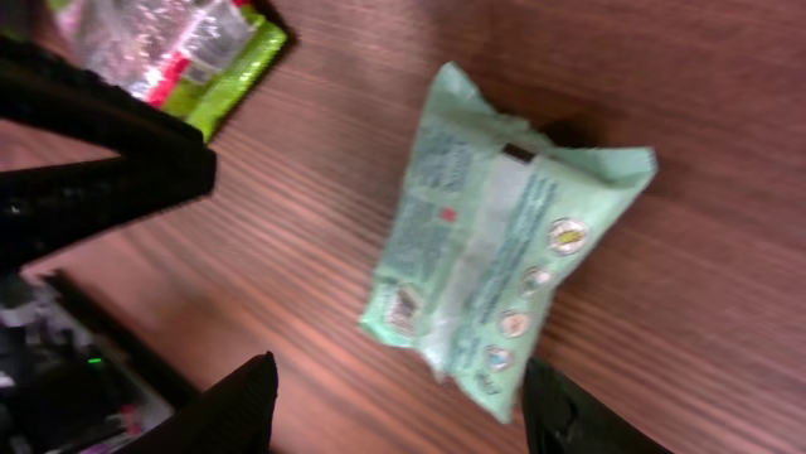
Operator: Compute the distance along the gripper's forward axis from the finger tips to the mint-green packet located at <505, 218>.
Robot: Something like 5.4 centimeters.
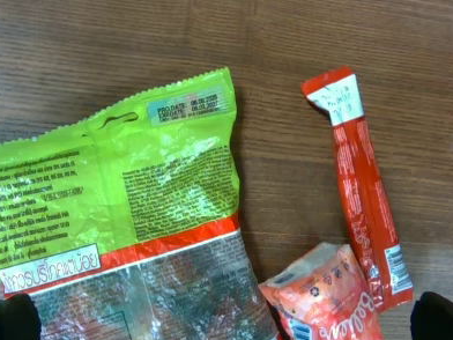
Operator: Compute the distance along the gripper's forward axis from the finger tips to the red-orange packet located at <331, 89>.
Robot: Something like 14.8 centimeters.
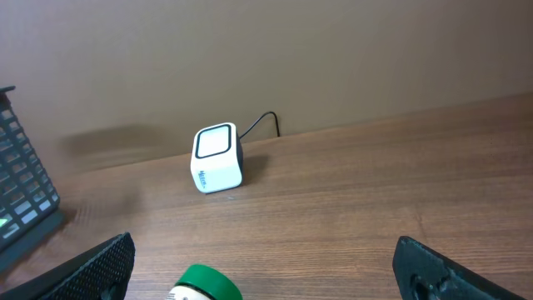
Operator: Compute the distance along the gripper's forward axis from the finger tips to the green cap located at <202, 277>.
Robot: Something like 10.1 centimeters.
